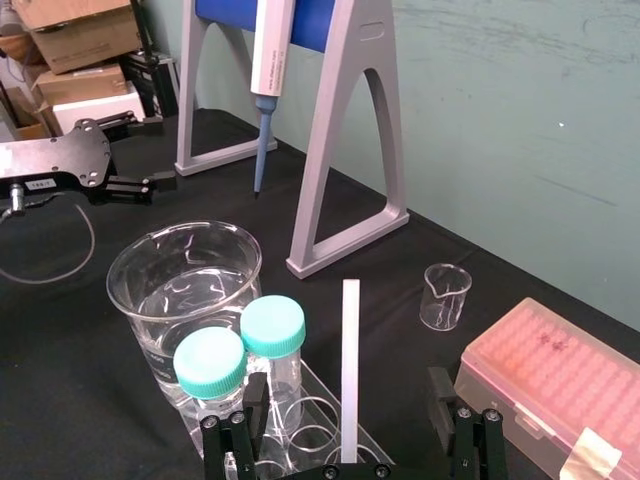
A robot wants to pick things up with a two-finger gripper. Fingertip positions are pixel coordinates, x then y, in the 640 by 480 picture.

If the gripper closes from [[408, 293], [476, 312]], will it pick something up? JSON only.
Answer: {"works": true}

